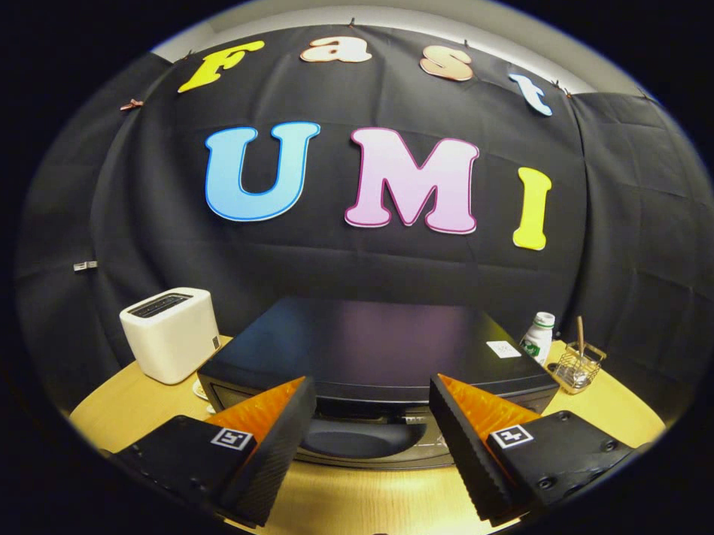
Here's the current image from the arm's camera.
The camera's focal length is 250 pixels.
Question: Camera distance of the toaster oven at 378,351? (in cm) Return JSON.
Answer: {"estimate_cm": 22.3}

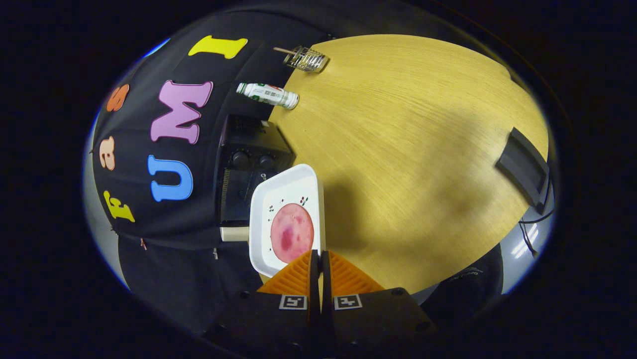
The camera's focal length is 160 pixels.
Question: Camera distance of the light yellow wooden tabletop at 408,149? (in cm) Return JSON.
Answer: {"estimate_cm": 19.5}

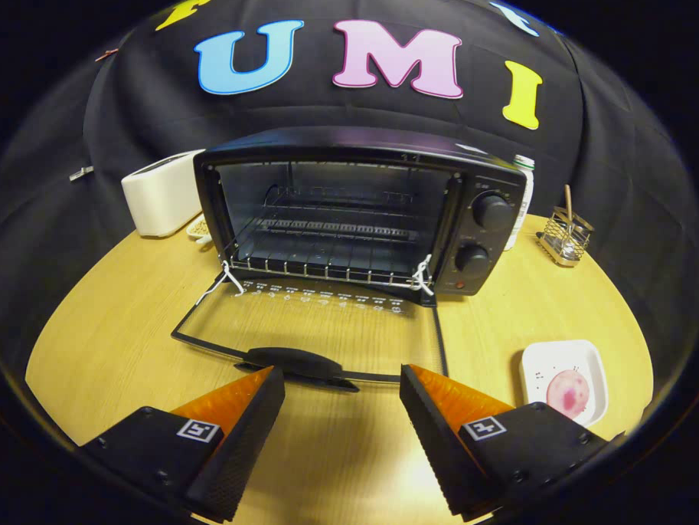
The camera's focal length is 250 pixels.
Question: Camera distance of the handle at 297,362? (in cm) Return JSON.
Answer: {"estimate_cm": 18.1}

